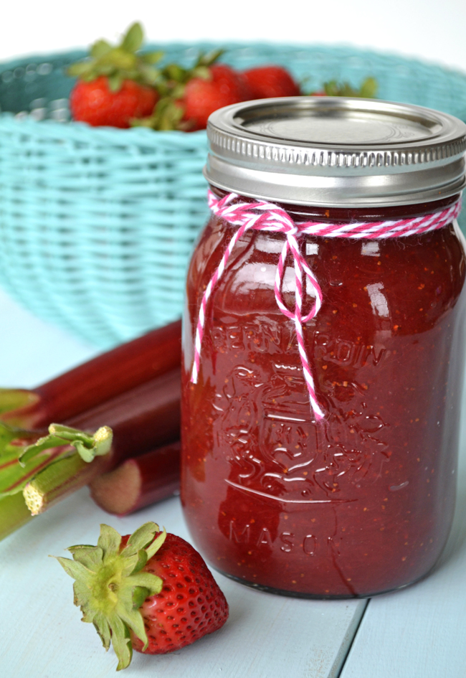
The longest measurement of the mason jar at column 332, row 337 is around 13.2 cm.
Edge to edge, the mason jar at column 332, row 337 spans 7.4 cm.
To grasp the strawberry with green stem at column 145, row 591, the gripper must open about 3.7 cm.
